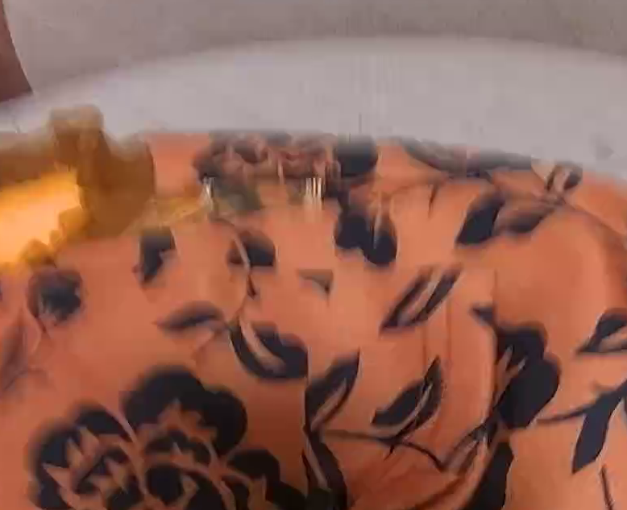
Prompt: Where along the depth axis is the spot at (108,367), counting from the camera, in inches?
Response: 6.0

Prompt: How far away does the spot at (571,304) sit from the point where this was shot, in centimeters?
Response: 14.6

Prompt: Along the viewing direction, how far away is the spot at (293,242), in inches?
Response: 7.0

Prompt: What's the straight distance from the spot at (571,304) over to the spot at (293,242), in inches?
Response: 3.9

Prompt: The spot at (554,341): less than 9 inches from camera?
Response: yes

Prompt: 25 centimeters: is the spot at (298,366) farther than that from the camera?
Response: no

